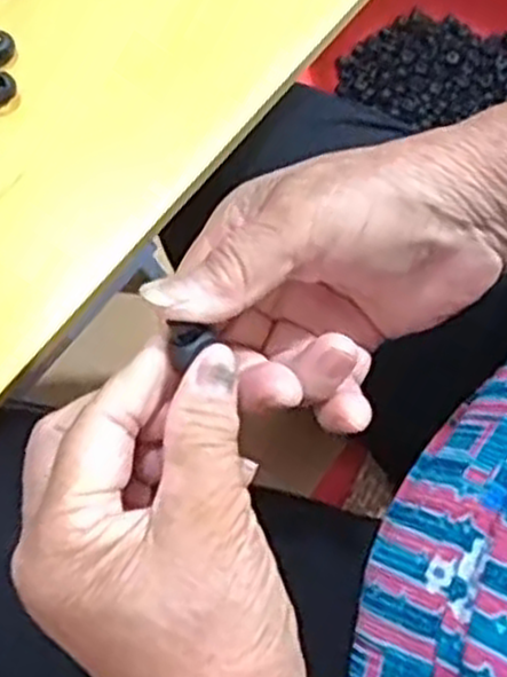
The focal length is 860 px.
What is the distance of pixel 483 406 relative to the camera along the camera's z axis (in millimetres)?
357

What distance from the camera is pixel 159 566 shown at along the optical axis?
25.2cm

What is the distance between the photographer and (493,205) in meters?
0.28

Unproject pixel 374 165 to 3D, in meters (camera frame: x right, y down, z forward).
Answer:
(0.039, -0.056, 0.274)

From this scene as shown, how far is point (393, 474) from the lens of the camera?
47.4 centimetres

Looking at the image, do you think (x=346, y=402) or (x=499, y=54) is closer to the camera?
(x=346, y=402)

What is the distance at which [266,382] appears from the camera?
0.29m

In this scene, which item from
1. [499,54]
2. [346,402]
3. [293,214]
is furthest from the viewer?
[499,54]

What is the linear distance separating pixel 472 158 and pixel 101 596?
0.17m

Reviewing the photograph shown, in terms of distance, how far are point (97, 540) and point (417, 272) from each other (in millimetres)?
132

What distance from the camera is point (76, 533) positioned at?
0.26 m

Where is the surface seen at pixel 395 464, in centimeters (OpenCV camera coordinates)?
(7.5, 6.5, 47.2)

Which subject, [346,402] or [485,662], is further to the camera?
[346,402]

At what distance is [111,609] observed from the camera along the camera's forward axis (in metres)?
0.25

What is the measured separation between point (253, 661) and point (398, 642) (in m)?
0.08

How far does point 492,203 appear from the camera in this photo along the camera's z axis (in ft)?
0.91

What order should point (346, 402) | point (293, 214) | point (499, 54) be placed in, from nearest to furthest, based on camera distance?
point (293, 214) < point (346, 402) < point (499, 54)

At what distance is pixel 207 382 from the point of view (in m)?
0.28

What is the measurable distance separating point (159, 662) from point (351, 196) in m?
0.14

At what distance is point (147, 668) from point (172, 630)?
0.01 meters

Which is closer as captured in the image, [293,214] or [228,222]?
[293,214]

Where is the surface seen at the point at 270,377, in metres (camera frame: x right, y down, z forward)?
(0.006, 0.012, 0.295)

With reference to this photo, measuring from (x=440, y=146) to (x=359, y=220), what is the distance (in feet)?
0.13
